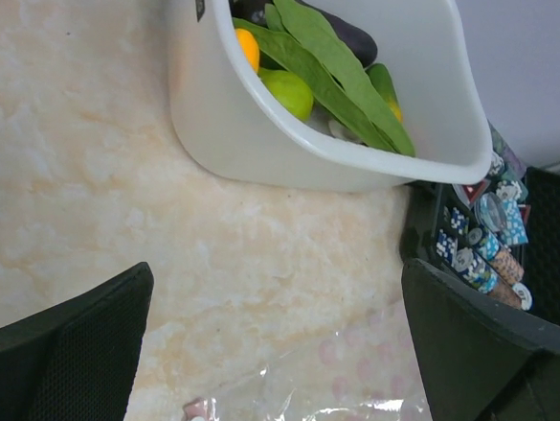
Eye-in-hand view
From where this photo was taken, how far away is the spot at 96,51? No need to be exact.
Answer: ~14 inches
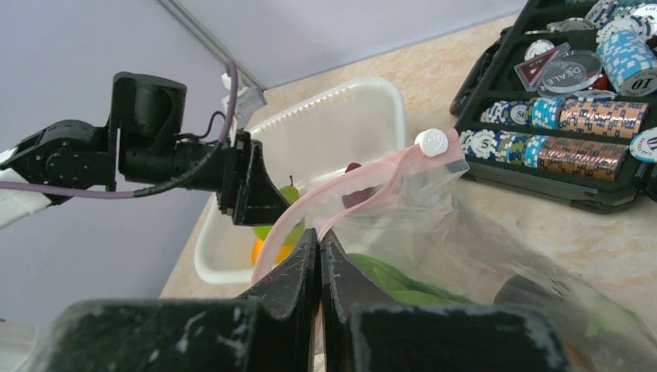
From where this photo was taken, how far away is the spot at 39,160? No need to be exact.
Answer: ~12 inches
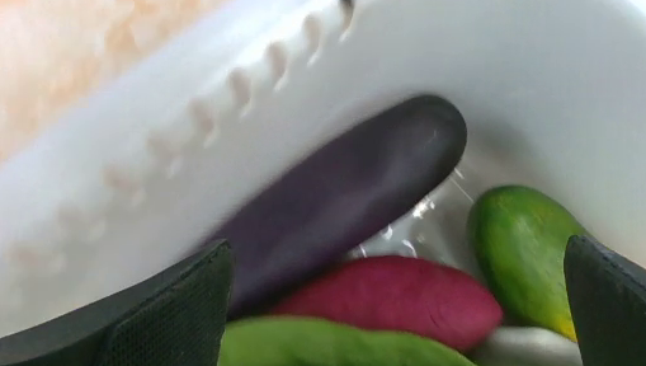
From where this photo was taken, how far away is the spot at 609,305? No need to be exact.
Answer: ~4 inches
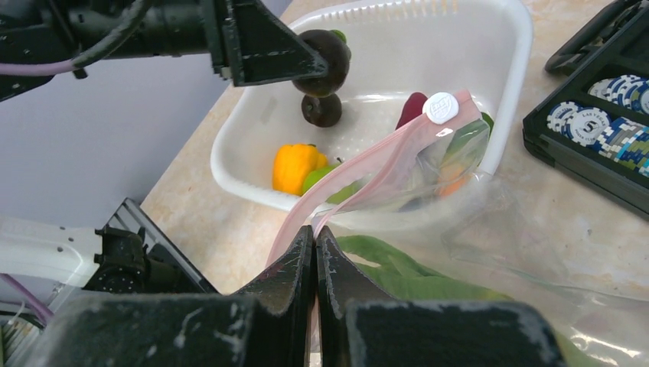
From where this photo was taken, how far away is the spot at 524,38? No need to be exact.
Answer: ~11 inches
